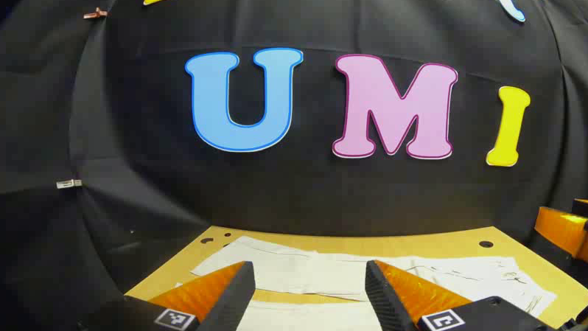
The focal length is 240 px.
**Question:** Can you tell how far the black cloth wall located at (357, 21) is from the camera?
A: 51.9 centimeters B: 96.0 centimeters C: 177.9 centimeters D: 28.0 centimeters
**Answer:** A: 51.9 centimeters

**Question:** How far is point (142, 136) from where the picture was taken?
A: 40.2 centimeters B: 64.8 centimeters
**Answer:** B: 64.8 centimeters

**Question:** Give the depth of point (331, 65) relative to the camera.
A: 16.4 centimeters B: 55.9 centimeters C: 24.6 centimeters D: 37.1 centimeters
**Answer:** B: 55.9 centimeters

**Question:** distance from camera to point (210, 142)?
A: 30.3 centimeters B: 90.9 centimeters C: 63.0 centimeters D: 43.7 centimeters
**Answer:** C: 63.0 centimeters

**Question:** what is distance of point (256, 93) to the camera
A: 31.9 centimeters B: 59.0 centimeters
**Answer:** B: 59.0 centimeters

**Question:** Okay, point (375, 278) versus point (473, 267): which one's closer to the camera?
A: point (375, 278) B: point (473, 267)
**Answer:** A: point (375, 278)

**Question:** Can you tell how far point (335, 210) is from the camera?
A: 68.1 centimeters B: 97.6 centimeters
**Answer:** A: 68.1 centimeters

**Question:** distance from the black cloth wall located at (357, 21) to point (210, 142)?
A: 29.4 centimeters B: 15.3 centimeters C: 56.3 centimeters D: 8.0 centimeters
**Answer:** C: 56.3 centimeters

